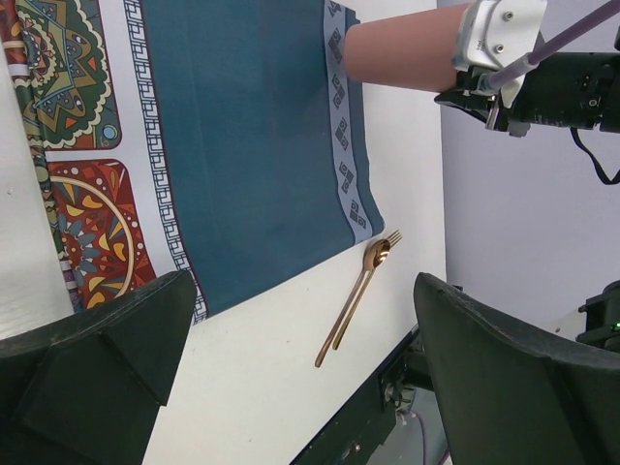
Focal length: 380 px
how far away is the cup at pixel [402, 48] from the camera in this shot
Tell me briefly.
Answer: 37.8 cm or so.
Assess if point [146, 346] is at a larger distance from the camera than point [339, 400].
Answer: no
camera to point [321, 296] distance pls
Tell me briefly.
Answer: Roughly 46.7 cm from the viewpoint.
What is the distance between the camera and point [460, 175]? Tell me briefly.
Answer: The depth is 82.1 cm.
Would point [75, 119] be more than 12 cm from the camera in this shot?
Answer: yes
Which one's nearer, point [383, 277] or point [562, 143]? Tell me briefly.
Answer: Point [383, 277] is in front.
